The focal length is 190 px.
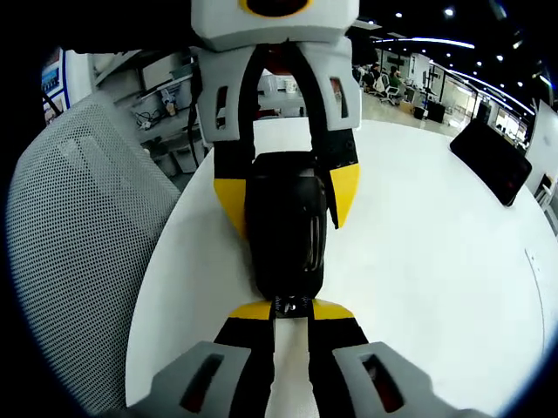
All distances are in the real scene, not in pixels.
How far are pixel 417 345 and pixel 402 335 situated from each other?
1.8 cm

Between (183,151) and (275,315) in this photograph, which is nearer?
(275,315)

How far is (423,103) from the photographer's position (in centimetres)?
295.4

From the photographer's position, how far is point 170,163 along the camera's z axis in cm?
135.2

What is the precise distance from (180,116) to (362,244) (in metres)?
1.267

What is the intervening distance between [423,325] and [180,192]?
320 millimetres

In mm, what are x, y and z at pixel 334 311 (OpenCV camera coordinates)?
(26, 52, 87)

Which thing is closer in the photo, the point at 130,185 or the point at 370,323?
the point at 370,323

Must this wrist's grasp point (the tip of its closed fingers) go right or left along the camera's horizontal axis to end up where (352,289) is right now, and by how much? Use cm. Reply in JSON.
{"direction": "right", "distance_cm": 4.9}

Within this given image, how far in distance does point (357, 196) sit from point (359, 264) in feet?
0.293

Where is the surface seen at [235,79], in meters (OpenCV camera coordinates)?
(-0.027, -0.074, 0.080)

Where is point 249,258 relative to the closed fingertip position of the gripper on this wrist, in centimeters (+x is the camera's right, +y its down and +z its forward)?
(-3.5, -2.3, 3.1)

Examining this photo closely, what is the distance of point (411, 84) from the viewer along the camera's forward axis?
121.18 inches

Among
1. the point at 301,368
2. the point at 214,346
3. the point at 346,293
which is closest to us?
the point at 214,346

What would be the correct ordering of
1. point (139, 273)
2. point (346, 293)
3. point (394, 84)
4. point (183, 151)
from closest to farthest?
1. point (346, 293)
2. point (139, 273)
3. point (183, 151)
4. point (394, 84)

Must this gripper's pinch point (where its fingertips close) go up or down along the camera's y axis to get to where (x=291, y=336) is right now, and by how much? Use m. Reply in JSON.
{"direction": "down", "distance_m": 0.024}

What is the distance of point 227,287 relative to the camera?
0.448 feet

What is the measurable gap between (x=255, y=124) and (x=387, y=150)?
29.6cm

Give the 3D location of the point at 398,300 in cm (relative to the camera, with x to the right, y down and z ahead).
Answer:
(9.2, 7.1, 11.7)

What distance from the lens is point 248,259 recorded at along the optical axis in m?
0.155

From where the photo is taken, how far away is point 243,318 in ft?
0.265

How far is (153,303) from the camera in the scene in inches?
4.77

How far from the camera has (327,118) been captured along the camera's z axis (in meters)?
0.097

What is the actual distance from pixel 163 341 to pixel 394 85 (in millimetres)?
5248

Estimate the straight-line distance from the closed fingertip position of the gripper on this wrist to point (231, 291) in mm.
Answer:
48

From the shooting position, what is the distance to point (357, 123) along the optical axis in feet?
0.332

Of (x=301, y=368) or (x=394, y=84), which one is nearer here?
(x=301, y=368)
